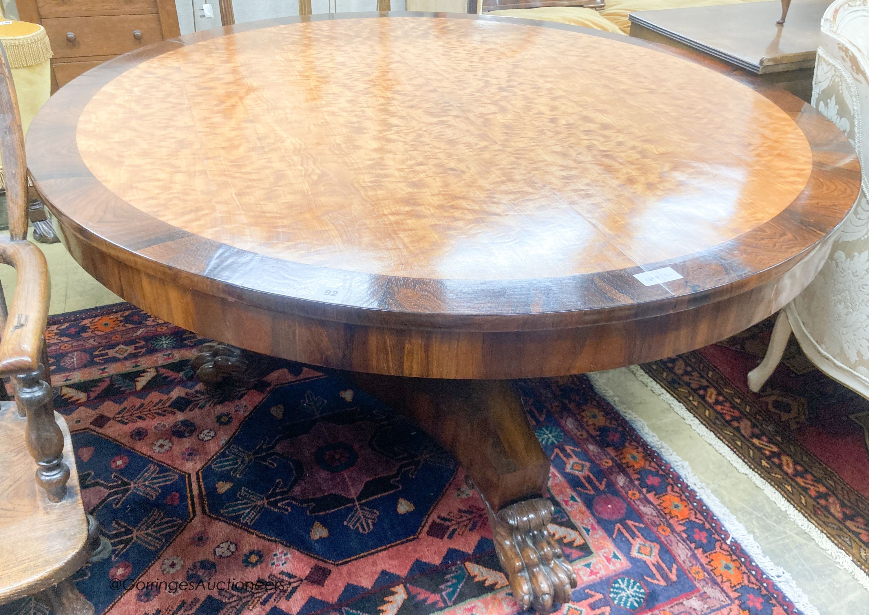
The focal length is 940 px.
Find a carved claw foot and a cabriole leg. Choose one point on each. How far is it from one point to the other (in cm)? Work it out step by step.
Carved claw foot: at (218, 363), depth ≈ 202.5 cm
Cabriole leg: at (772, 352), depth ≈ 207.8 cm
Gap in the image plane ≈ 120.7 cm
Depth gap = 207.8 - 202.5 = 5.3 cm
Distance = √(gap in the image plane² + depth gap²) = √(120.7² + 5.3²) = 120.8 cm
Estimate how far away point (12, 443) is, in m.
1.35
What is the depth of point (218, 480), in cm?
182.2
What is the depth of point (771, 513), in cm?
181.5
